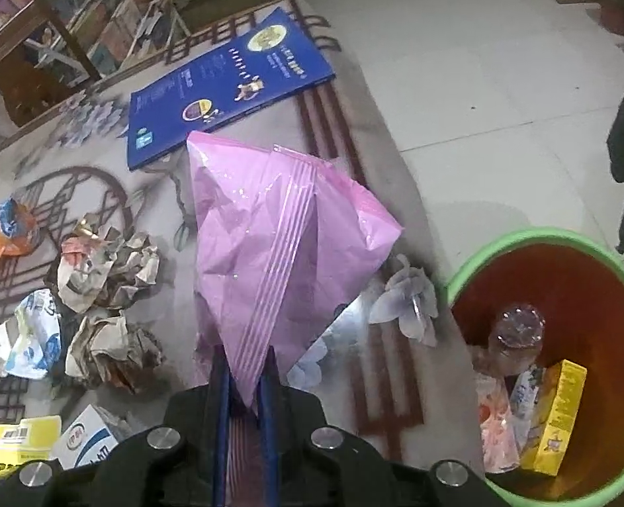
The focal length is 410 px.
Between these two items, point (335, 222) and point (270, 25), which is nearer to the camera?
point (335, 222)

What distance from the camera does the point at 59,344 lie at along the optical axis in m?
0.311

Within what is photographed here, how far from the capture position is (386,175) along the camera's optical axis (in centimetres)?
33.7

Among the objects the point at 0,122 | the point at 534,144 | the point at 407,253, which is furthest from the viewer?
the point at 534,144

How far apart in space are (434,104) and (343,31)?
788mm

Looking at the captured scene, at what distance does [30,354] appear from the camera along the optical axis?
0.948 ft

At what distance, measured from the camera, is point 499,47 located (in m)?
1.535

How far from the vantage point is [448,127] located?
136.0cm

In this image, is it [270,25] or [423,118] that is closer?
[270,25]

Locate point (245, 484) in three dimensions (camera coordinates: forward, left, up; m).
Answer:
(0.108, 0.017, -0.070)

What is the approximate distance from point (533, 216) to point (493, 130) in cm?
37.4

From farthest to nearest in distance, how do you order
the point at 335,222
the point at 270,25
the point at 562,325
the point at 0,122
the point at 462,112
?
1. the point at 462,112
2. the point at 0,122
3. the point at 270,25
4. the point at 562,325
5. the point at 335,222

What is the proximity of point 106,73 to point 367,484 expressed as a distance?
1.369 metres

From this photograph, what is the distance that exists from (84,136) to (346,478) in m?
0.619

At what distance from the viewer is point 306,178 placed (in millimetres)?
115

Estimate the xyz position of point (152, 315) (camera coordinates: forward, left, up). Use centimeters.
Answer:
(31.7, 13.1, -5.2)

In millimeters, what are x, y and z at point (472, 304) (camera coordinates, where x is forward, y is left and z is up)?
(382, -162, -49)

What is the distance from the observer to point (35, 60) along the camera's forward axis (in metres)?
0.852

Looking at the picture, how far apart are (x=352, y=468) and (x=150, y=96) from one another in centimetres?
55.0

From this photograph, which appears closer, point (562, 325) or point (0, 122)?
point (562, 325)

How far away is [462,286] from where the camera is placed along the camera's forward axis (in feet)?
1.090

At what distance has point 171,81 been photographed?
1.656ft

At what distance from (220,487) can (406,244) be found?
248mm
